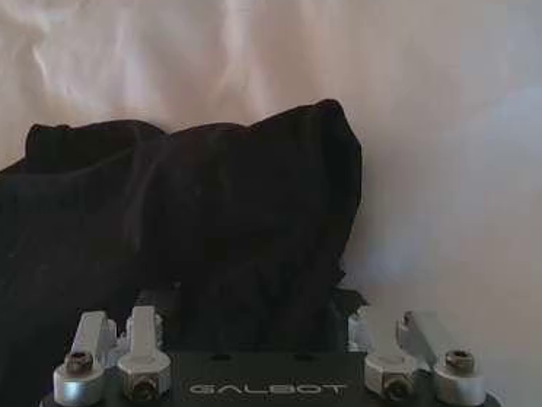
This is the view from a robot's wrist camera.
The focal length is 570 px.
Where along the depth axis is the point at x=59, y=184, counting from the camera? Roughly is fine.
12 inches.

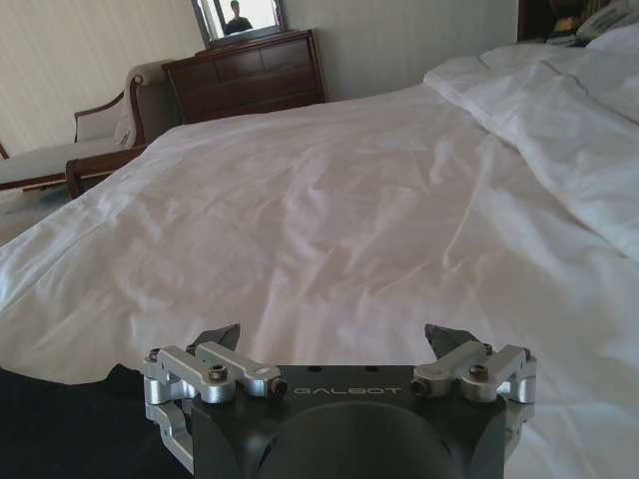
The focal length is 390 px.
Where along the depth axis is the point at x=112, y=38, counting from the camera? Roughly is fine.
130 inches.

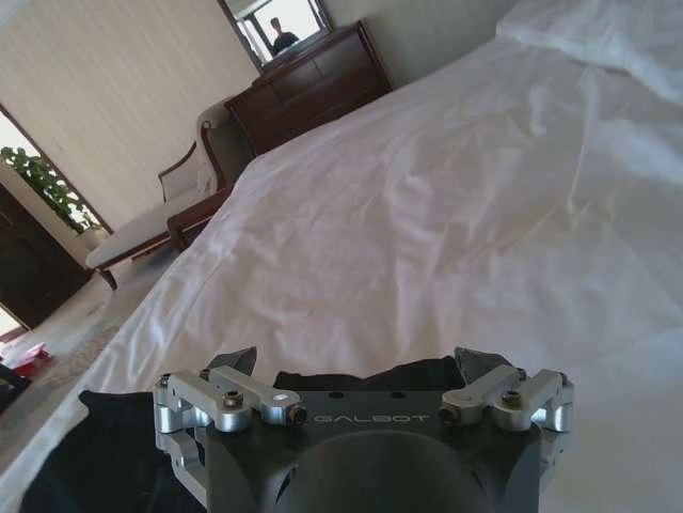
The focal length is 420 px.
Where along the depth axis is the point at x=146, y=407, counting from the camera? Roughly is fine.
21 inches.

